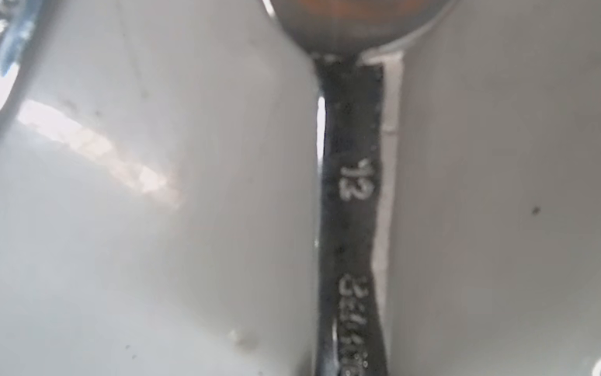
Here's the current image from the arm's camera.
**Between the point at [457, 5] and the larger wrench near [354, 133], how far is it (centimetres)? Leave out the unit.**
2.1

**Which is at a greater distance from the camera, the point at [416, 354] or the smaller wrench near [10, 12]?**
point at [416, 354]

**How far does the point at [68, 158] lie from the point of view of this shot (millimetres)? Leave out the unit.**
80

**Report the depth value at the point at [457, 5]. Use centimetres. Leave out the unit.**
6.3

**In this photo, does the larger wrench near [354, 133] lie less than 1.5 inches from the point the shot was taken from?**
nope

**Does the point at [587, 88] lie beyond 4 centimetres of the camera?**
yep

